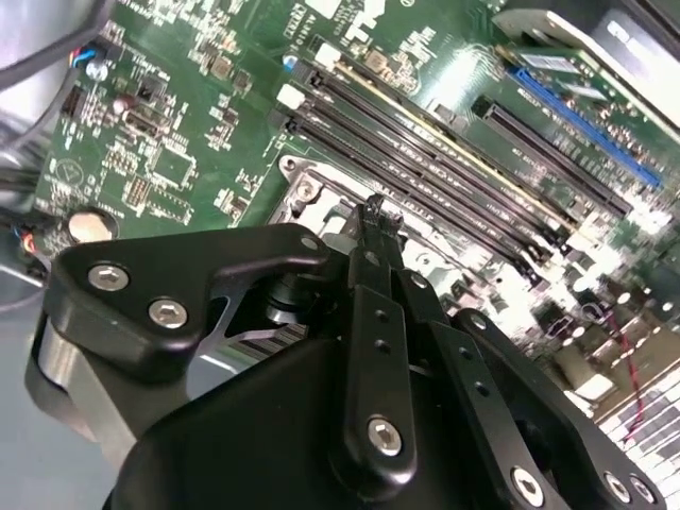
<question>Which of pixel (615,448) and pixel (572,259) is at the front, depth-wise?</question>
<answer>Pixel (615,448).</answer>
<question>Which of pixel (296,435) and pixel (522,183) is at the front, depth-wise?</question>
<answer>Pixel (296,435).</answer>
<question>Which of pixel (649,205) and pixel (250,469) is at the front, depth-wise?</question>
<answer>Pixel (250,469).</answer>
<question>How far does pixel (137,309) lie from the point of view of this shot?</question>
<answer>7.0 centimeters.</answer>
<question>What's the straight distance from pixel (572,259) over to pixel (522,183)?</question>
<answer>4.3 centimeters.</answer>
<question>Distance from pixel (649,205) to pixel (615,448)?</question>
<answer>16.5 centimeters.</answer>
